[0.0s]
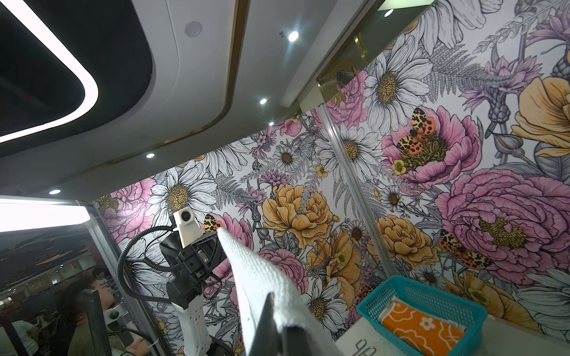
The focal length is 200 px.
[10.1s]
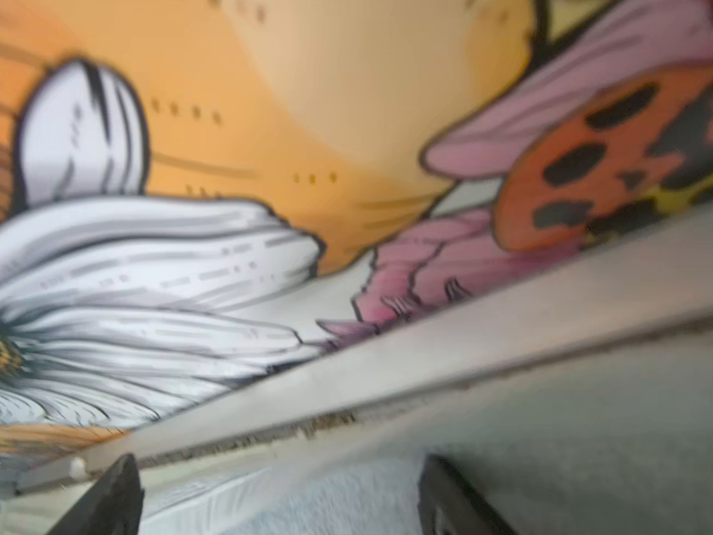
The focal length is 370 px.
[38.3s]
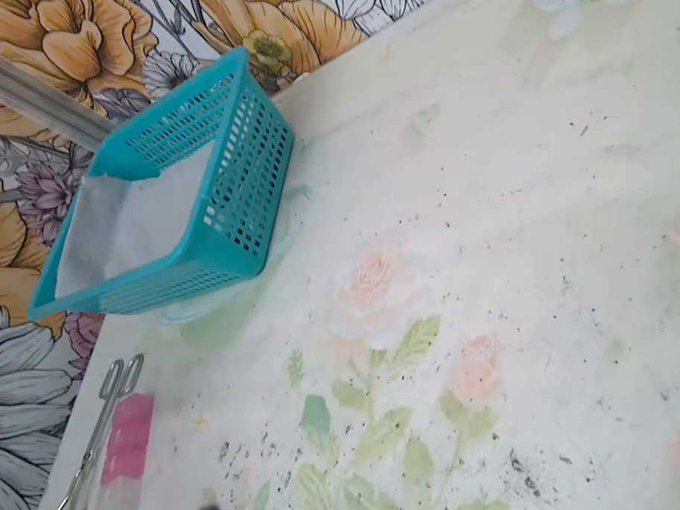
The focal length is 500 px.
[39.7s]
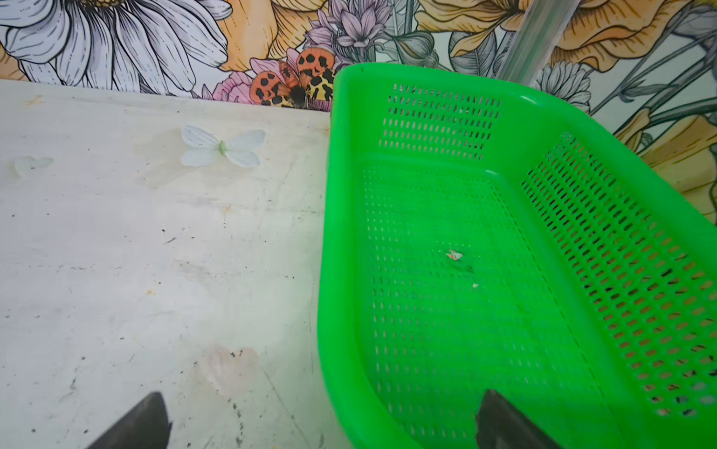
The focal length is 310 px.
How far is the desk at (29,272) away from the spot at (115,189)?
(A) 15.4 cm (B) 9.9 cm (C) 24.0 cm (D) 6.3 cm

(B)

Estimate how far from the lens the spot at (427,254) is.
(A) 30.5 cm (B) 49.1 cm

(A)

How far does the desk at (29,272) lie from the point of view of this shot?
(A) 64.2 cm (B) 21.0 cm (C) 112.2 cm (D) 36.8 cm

(B)

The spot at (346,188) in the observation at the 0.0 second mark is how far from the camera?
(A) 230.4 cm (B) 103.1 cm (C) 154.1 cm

(B)

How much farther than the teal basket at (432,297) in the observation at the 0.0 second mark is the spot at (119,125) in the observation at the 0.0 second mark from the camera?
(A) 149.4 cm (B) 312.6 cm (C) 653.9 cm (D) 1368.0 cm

(A)

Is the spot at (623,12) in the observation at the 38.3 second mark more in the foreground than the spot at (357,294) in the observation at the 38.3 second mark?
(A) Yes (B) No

(A)

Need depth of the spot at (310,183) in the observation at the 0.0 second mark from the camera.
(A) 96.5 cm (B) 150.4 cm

(A)

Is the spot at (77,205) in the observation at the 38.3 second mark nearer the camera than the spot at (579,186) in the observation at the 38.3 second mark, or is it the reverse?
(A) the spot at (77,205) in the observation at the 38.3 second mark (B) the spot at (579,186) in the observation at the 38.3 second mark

(B)

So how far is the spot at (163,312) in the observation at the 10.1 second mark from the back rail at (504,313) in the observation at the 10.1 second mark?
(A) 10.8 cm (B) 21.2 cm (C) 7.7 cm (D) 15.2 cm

(A)

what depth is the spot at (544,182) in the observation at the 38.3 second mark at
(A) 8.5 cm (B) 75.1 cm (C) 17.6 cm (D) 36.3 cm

(D)

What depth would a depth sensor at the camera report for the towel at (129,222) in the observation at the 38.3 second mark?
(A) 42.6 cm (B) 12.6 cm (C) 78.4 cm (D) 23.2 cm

(C)

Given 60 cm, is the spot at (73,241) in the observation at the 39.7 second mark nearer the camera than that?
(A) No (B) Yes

(B)

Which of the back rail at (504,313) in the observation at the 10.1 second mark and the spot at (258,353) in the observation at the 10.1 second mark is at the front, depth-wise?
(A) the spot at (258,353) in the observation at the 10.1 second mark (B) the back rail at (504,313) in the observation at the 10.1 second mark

(B)

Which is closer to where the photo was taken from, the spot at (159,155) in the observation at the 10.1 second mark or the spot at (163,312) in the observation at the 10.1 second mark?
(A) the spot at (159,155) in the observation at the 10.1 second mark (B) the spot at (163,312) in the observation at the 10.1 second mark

(A)

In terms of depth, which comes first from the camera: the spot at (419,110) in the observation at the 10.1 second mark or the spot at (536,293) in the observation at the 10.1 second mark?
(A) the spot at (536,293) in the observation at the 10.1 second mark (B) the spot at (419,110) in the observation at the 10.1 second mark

(B)

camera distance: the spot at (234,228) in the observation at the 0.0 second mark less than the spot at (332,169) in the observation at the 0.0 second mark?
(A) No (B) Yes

(B)

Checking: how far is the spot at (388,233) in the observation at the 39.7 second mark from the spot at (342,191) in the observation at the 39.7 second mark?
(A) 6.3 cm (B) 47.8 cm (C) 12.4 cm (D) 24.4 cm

(C)

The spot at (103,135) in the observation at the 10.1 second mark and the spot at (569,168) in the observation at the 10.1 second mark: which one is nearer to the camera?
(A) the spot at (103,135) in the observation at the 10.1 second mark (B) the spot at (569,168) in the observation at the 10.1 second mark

(A)

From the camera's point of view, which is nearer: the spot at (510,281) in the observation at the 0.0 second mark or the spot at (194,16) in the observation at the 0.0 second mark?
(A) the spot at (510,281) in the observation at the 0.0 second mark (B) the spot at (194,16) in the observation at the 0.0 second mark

(A)

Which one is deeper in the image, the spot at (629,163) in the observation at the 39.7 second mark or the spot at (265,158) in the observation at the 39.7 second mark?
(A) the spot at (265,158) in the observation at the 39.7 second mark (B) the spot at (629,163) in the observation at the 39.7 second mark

(A)

